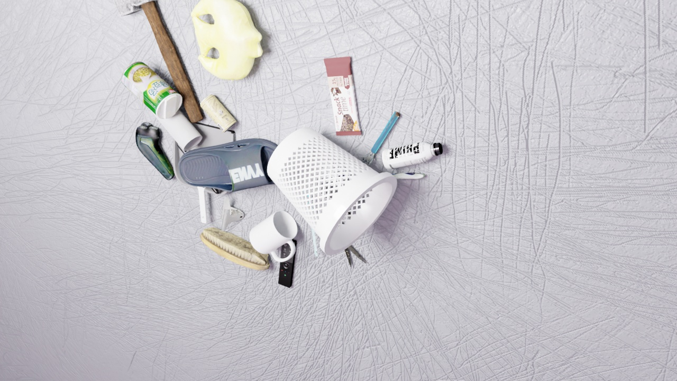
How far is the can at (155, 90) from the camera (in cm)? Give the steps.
Edges: (127, 68), (176, 112)
True size across the view ≈ 14.4 cm
Size in pixels = √((176 − 127)² + (112 − 68)²) = 66 px
Focal length ≈ 490 px
Distance = focal length × true size / size in pixels = 490 × 14.4 / 66 = 106.9 cm
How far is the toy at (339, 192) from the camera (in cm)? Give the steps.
Edges: (319, 196), (360, 189)
True size across the view ≈ 9.1 cm
Size in pixels = √((360 − 319)² + (196 − 189)²) = 42 px
Distance = focal length × true size / size in pixels = 490 × 9.1 / 42 = 106.2 cm
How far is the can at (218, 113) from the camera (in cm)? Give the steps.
Edges: (204, 98), (230, 127)
True size across the view ≈ 8.6 cm
Size in pixels = √((230 − 204)² + (127 − 98)²) = 39 px
Distance = focal length × true size / size in pixels = 490 × 8.6 / 39 = 108.1 cm
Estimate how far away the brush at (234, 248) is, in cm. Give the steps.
Edges: (202, 232), (269, 266)
True size across the view ≈ 19.2 cm
Size in pixels = √((269 − 202)² + (266 − 232)²) = 75 px
Distance = focal length × true size / size in pixels = 490 × 19.2 / 75 = 125.4 cm
